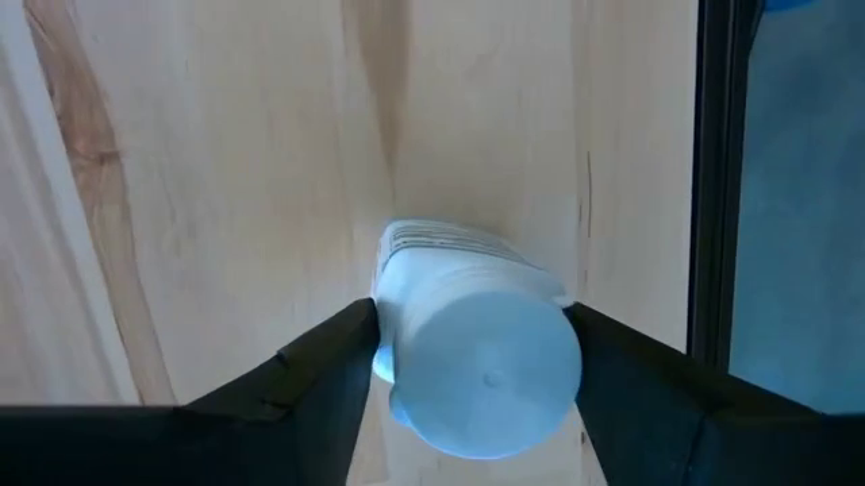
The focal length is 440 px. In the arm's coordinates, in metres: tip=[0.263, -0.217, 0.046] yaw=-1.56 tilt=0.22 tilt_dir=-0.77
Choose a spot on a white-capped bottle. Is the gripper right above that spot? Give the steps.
White-capped bottle: at (472, 353)
Spot straight below the gripper: (476, 323)
Offset right in the picture ≈ -0.007 m
Offset up in the picture ≈ 0.004 m
Picture right, in the arm's axes = (cos(yaw), sin(yaw)) = (cos(-1.56), sin(-1.56)) = (0.011, -1.000)
Picture up, in the arm's axes = (-sin(yaw), cos(yaw)) = (1.000, 0.011)
Move = offset right × picture right + offset up × picture up = -0.007 × (0.011, -1.000) + 0.004 × (1.000, 0.011) = (0.004, 0.007) m
New position = tip + move = (0.263, -0.217) + (0.004, 0.007) = (0.267, -0.210) m
Distance to move = √(0.004² + 0.007²) = 0.008 m
Lined up (within 0.02 m)? 0.008 < 0.02, so yes
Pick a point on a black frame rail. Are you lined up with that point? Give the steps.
Black frame rail: at (714, 203)
Spot straight below the gripper: (476, 323)
Offset right in the picture ≈ 0.116 m
Offset up in the picture ≈ 0.023 m
Picture right, in the arm's axes = (cos(yaw), sin(yaw)) = (cos(-1.56), sin(-1.56)) = (0.011, -1.000)
Picture up, in the arm's axes = (-sin(yaw), cos(yaw)) = (1.000, 0.011)
Move = offset right × picture right + offset up × picture up = 0.116 × (0.011, -1.000) + 0.023 × (1.000, 0.011) = (0.024, -0.116) m
New position = tip + move = (0.263, -0.217) + (0.024, -0.116) = (0.287, -0.333) m
Distance to move = √(0.024² + (-0.116)²) = 0.118 m
Lined up (within 0.02 m)? 0.118 ≥ 0.02, so no
